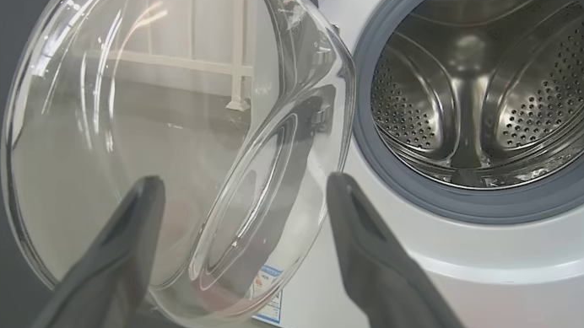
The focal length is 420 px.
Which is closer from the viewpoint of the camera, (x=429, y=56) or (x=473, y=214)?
(x=473, y=214)

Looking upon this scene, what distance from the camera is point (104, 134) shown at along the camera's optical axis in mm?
217

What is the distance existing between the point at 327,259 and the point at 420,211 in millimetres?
148

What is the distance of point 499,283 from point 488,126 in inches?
12.89

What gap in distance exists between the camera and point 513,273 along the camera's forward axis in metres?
0.56

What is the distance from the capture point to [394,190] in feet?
1.85

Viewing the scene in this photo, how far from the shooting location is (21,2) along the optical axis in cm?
17.0

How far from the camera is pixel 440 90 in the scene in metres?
0.81

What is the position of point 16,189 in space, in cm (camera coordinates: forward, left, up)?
(19.7, 14.0, -1.4)

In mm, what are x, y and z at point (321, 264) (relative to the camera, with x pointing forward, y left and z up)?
(626, -43, -146)

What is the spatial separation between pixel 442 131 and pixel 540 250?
13.36 inches

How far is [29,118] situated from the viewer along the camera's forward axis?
0.19m

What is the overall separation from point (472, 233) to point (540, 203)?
8.7 centimetres

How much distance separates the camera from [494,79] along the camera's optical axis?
750 millimetres

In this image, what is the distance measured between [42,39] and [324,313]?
23.10 inches

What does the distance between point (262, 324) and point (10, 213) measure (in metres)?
0.59

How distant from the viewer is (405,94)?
0.79 m

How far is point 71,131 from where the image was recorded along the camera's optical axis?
205 millimetres

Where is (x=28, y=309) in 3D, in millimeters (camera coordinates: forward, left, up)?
(224, 148, -83)
